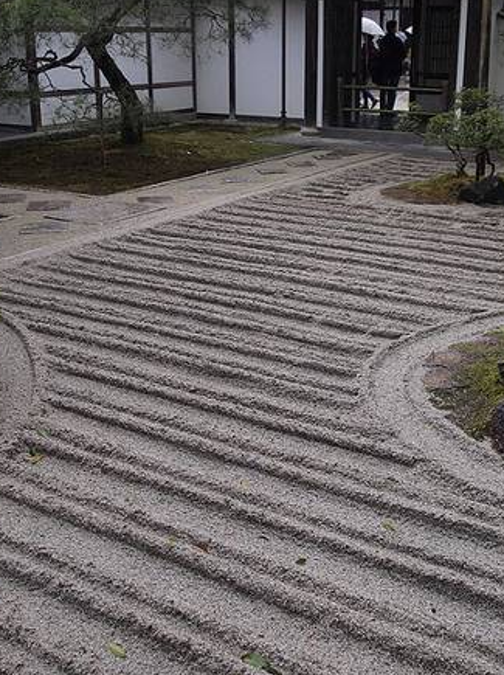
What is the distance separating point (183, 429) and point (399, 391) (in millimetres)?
1170

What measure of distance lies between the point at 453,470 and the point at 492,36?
34.1 ft

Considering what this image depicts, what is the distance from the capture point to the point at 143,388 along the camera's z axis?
15.6 ft

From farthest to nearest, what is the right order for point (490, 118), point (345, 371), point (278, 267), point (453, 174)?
point (453, 174) → point (490, 118) → point (278, 267) → point (345, 371)

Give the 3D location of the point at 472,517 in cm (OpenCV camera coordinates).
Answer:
(90, 73, 354)

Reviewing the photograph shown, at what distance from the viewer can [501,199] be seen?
29.2ft

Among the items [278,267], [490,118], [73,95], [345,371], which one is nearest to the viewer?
[345,371]

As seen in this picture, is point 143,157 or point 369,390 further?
point 143,157

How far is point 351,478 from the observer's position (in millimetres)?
3850

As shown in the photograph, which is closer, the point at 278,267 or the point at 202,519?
the point at 202,519

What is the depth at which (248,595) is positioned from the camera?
126 inches

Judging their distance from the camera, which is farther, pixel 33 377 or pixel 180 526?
pixel 33 377

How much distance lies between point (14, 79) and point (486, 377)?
8063mm

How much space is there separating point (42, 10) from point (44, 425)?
21.8 feet

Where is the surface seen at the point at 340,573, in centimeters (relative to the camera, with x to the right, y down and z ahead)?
(33, 88, 326)

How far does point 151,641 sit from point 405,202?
6.82 metres

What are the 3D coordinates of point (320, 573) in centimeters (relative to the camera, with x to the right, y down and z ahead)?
(26, 87, 326)

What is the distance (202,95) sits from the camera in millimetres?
15942

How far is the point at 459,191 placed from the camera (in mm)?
9194

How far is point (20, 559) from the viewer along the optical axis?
3418 mm

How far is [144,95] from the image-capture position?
593 inches

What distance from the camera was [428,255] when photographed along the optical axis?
7.12m

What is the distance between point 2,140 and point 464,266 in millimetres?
8522
